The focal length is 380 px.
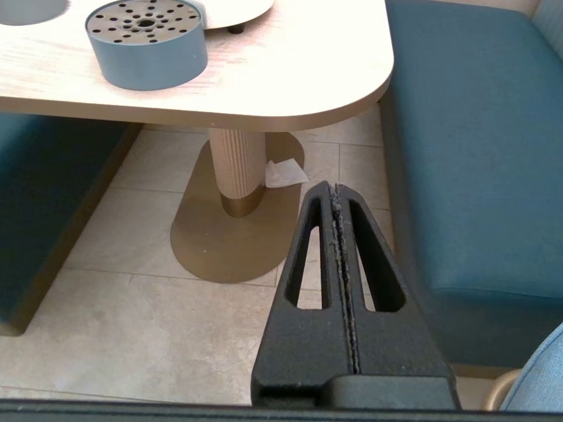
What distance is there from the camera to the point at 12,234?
875 millimetres

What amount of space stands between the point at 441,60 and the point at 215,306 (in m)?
0.931

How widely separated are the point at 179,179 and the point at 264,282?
0.528 meters

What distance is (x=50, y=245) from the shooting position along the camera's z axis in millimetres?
1029

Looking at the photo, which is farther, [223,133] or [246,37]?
[223,133]

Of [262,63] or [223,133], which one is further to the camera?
[223,133]

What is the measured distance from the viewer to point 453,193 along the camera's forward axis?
2.314ft

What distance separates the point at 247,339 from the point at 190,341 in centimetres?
14.4

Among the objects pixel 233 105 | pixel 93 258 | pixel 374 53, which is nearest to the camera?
pixel 233 105

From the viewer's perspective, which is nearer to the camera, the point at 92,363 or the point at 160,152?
the point at 92,363

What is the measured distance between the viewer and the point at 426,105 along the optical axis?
0.896 meters

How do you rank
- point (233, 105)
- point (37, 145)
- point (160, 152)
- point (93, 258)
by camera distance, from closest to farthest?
point (233, 105) < point (37, 145) < point (93, 258) < point (160, 152)

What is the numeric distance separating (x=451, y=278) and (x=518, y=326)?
0.183 meters

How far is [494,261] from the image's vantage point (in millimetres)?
610

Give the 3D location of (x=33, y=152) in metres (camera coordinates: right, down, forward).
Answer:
(-0.593, -0.139, 0.911)

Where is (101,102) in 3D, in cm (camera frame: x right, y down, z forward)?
(-18.2, -10.9, 38.4)

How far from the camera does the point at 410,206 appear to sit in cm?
77.0

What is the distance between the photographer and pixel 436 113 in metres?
0.873

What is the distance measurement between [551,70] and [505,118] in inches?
11.94

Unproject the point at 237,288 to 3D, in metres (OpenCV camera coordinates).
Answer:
(-0.129, 0.222, 1.079)

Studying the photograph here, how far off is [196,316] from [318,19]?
0.801 meters

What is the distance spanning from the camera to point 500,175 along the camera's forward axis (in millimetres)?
724

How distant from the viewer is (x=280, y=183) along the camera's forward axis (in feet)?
4.383
